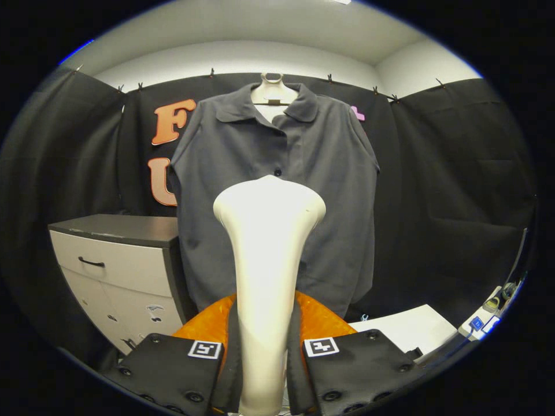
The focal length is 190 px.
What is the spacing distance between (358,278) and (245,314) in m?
0.404

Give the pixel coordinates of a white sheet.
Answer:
(410, 327)

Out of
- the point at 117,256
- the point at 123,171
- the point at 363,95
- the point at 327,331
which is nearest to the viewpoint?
the point at 327,331

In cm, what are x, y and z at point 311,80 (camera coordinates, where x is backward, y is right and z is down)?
(-101.2, 25.4, -101.7)

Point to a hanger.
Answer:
(271,93)

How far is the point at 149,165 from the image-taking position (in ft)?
3.165

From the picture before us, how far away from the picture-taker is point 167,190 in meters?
1.005

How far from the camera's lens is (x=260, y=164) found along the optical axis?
0.387 metres

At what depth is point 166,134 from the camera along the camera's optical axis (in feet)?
3.117

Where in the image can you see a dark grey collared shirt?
[294,173]

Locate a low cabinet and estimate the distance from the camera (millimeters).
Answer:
(121,259), 339 millimeters

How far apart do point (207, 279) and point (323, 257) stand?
0.255 m

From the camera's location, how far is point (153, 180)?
98.3 centimetres

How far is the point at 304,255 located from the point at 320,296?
0.427 ft

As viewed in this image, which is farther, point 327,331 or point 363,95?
point 363,95

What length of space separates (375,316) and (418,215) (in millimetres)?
890

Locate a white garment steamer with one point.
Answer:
[269,243]

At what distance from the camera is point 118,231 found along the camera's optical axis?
0.377 m

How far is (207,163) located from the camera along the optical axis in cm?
38.0

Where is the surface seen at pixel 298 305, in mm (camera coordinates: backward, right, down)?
(-111, 15, 75)

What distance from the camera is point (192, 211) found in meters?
0.366

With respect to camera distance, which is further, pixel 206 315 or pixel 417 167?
pixel 417 167
